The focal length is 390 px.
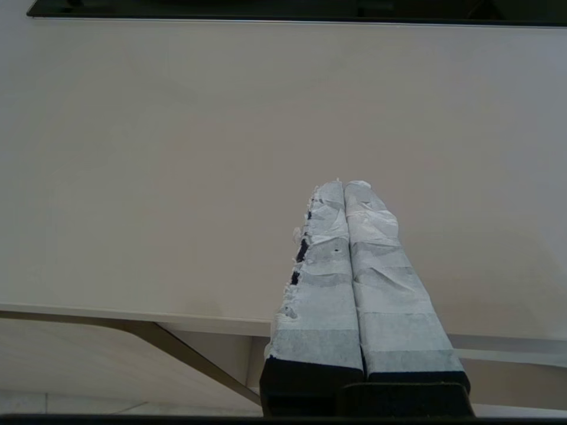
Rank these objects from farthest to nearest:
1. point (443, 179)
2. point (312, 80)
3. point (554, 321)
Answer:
1. point (312, 80)
2. point (443, 179)
3. point (554, 321)

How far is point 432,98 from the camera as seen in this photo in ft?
0.961

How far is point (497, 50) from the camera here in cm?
31.9

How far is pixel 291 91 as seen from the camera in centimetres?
30.7

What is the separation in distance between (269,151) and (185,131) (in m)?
0.066

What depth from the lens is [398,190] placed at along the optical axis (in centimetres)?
24.9

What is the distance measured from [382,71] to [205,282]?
22.1 centimetres

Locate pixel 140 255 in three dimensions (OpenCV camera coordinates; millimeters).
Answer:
(-85, 26, 235)

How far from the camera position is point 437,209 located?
239mm

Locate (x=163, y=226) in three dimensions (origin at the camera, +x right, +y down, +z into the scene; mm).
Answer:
(-74, 9, 245)

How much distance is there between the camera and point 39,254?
0.240 m

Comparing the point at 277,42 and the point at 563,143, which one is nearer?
the point at 563,143

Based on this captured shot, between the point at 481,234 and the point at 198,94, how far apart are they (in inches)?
9.16

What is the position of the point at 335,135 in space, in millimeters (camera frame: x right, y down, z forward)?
(38, -56, 279)

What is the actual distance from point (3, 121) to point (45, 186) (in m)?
0.084

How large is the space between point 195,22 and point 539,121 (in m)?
0.307

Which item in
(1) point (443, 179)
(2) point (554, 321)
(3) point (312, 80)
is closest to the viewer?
(2) point (554, 321)

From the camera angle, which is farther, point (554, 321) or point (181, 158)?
point (181, 158)

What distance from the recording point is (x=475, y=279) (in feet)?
0.691

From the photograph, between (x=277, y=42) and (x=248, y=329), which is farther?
(x=277, y=42)

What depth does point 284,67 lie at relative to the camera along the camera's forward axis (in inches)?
12.72

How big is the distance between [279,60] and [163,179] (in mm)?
145

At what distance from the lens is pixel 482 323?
19.6 cm
